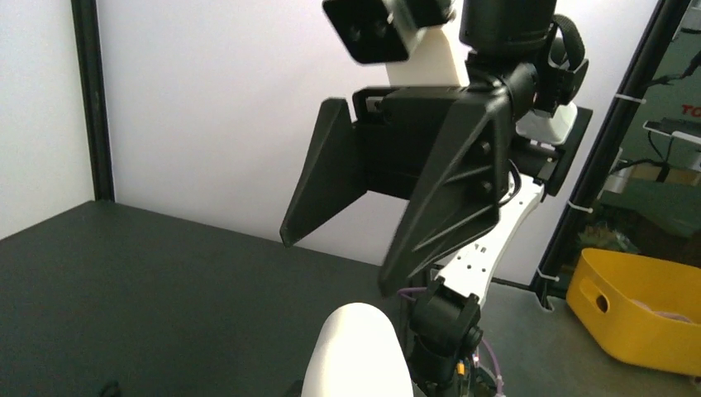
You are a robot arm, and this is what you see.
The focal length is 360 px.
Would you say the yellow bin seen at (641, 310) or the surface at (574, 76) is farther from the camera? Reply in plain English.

The yellow bin seen at (641, 310) sits farther back.

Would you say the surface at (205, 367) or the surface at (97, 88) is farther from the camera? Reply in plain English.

The surface at (97, 88) sits farther back.

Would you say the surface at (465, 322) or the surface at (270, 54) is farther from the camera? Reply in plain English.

The surface at (270, 54) sits farther back.

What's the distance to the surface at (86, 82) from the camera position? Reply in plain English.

Somewhere near 73.2 cm.

